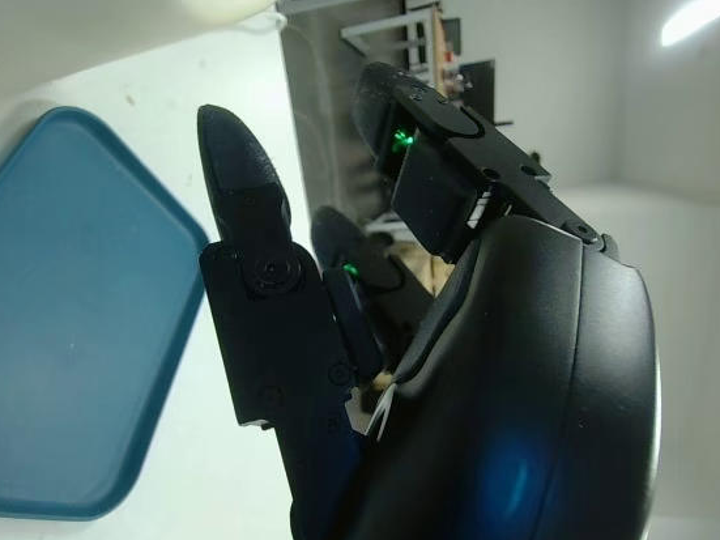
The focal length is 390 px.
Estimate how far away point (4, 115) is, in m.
0.21
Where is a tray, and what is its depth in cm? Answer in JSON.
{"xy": [65, 326], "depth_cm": 24.1}
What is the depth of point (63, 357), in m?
0.24
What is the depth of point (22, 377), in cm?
21.7
